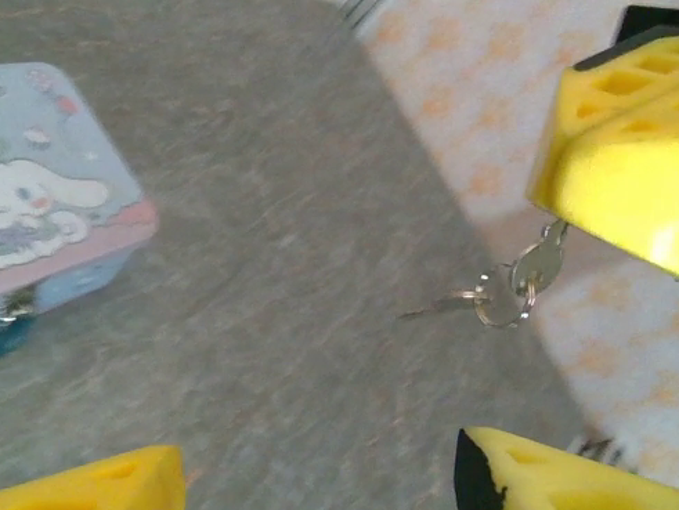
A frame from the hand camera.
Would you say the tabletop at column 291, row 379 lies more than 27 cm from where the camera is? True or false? true
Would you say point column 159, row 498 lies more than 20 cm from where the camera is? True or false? false
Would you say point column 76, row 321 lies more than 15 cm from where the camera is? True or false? true
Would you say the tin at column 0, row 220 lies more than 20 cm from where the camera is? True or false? true
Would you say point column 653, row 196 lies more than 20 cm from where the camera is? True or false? false
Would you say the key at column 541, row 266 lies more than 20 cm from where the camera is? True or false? false
